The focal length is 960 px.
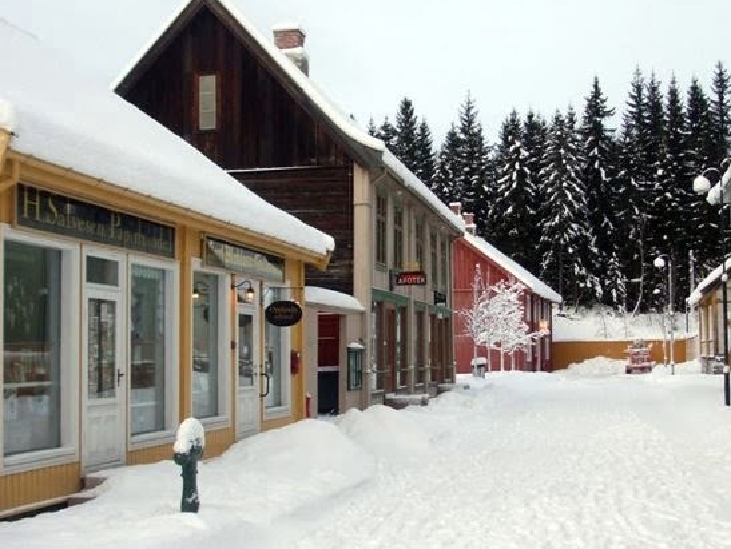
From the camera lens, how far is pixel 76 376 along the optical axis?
9.32 meters

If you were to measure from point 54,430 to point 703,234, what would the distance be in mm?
60735

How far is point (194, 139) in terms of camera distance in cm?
2240

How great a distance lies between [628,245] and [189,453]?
207ft

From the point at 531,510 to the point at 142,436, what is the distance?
441cm

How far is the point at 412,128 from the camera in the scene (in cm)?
7881

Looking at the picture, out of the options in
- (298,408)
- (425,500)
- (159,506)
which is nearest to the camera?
(159,506)

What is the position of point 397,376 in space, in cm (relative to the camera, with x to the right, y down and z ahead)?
(83, 264, 2475)

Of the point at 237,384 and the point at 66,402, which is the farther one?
the point at 237,384

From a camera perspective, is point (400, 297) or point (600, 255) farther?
point (600, 255)

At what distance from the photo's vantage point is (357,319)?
20925mm

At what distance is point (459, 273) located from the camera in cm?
4934

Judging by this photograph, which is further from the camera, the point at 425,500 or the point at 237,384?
the point at 237,384

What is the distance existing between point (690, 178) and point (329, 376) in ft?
174

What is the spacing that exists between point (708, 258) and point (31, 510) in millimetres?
62074

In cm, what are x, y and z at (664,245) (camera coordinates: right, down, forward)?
(2069, -203, 6580)

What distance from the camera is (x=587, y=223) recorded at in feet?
220

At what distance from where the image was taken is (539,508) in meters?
9.25

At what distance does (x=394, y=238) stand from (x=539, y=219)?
145ft

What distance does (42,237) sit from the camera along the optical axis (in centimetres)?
886

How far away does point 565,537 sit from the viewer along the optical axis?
785cm

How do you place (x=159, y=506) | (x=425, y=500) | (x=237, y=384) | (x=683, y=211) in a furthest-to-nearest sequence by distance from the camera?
1. (x=683, y=211)
2. (x=237, y=384)
3. (x=425, y=500)
4. (x=159, y=506)

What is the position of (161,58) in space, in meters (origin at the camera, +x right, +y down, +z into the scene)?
(-4.74, -5.02, 22.47)
